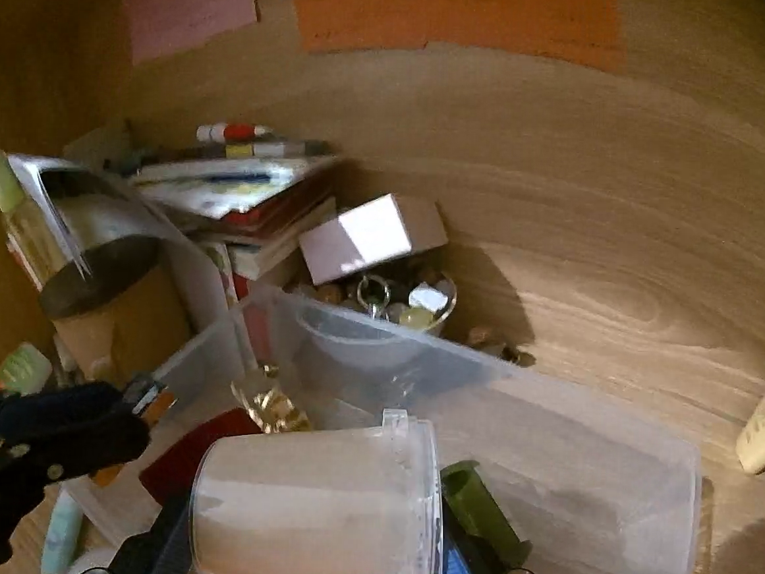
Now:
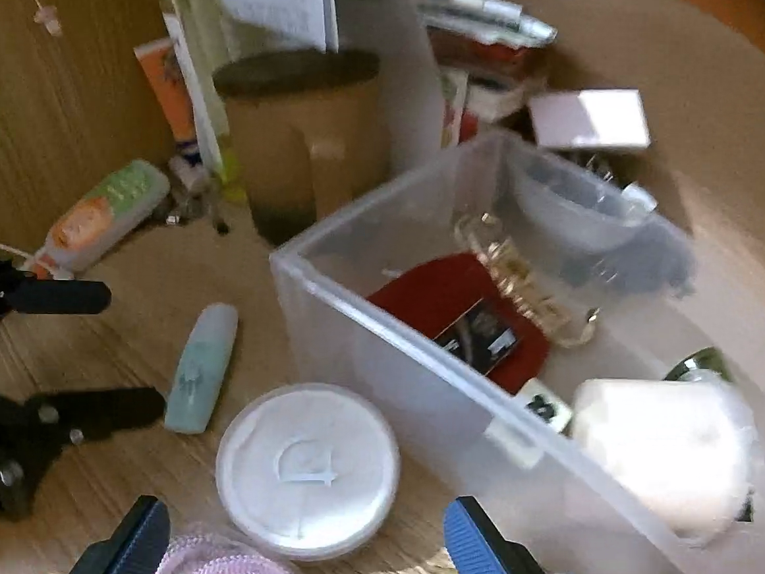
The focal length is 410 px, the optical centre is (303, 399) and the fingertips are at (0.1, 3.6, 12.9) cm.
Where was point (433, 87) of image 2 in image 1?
[205, 259]
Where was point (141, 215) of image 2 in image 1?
[31, 393]
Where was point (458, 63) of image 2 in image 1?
[211, 236]
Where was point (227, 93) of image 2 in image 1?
[43, 315]
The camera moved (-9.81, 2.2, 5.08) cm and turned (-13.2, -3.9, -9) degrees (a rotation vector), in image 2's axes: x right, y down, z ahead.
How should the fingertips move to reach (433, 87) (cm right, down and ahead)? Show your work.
Same point in image 1: (205, 259)
Lens distortion: too large to triangulate
Estimated depth: about 16.6 cm
Right of the camera: about 7.0 cm
Down from the camera: about -16.9 cm
Offset = (right, down, depth) - fingertips = (7.0, -16.9, 16.6) - (0.1, 3.6, 12.9) = (6.9, -20.5, 3.7) cm
Would closing now pinch that exact spot? no
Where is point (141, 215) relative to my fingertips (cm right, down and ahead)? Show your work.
Same point in image 1: (31, 393)
Lens distortion: too large to triangulate
Estimated depth: about 27.1 cm
Right of the camera: about -12.4 cm
Down from the camera: about -14.0 cm
Offset = (right, down, depth) - fingertips = (-12.4, -14.0, 27.1) - (0.1, 3.6, 12.9) = (-12.5, -17.6, 14.2) cm
Would closing now pinch that exact spot? no
